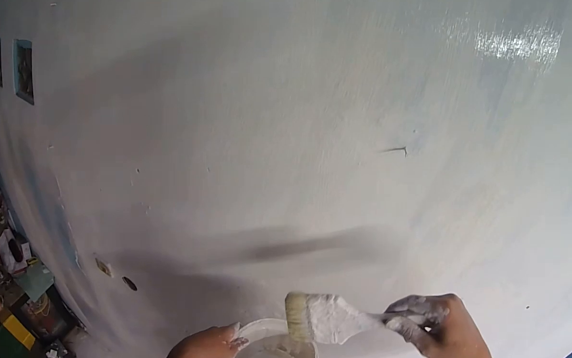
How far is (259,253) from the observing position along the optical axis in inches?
22.06

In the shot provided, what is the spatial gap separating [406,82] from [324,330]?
32.2 cm

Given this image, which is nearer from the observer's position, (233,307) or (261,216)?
(261,216)

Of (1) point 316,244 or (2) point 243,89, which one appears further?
(1) point 316,244

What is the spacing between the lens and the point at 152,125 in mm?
497

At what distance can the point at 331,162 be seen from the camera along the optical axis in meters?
0.42

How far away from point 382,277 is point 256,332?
0.24 m

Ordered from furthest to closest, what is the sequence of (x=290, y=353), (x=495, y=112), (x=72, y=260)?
(x=72, y=260) > (x=290, y=353) > (x=495, y=112)

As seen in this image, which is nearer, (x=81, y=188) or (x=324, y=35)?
(x=324, y=35)

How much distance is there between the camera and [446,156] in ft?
1.19

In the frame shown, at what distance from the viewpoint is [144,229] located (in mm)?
662

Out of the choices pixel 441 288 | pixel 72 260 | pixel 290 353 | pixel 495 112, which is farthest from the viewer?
pixel 72 260

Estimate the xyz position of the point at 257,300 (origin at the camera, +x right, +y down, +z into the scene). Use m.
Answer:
(-0.065, 0.278, 0.634)

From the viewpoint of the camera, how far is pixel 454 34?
0.28 metres

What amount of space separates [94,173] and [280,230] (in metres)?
0.50

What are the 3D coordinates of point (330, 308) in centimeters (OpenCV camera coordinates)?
(5.1, 15.0, 31.5)

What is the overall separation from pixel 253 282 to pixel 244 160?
28.8cm

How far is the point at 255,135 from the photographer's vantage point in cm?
44.1

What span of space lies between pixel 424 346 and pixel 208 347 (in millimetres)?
275

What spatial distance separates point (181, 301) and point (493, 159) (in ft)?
2.71

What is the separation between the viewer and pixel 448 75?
1.024ft

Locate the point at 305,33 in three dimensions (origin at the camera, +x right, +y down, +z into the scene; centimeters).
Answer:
(2.5, -18.6, 34.7)

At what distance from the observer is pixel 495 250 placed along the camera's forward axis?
1.308ft
